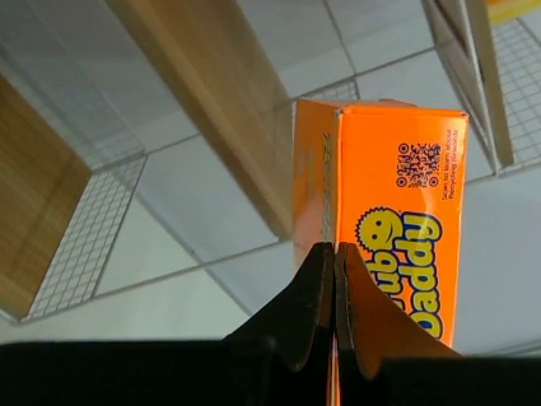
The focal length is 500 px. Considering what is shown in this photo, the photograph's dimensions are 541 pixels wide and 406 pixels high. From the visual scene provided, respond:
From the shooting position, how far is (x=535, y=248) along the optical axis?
0.763 meters

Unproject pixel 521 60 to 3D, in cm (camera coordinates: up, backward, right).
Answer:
(16.1, -52.6, 28.2)

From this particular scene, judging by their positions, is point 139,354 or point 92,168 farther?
point 92,168

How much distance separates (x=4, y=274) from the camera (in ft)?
1.420

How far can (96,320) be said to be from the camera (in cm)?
52.2

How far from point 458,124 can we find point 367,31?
40.9 cm

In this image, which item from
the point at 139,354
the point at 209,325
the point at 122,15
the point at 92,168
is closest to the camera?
the point at 139,354

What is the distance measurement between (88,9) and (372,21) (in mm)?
281

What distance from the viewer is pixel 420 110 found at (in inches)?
5.38

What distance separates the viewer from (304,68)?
1.782 ft

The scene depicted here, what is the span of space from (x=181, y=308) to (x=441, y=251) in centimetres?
56.0

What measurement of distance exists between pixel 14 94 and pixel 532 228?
0.704 m

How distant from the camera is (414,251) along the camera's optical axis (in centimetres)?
14.4

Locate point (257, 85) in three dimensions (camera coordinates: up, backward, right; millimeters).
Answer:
(93, -398, -9)

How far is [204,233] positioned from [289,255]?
133 millimetres

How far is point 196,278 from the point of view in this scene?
72.3 centimetres

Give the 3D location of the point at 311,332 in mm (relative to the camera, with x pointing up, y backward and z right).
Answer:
(-21, -82, 7)

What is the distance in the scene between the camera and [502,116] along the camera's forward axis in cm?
29.0

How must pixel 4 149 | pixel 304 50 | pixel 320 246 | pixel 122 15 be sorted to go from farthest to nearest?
pixel 304 50 → pixel 4 149 → pixel 122 15 → pixel 320 246

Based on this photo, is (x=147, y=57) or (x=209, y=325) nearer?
(x=147, y=57)

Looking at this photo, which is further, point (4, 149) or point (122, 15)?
point (4, 149)

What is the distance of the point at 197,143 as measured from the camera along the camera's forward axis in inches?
24.26

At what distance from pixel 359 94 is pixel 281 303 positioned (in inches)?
19.39
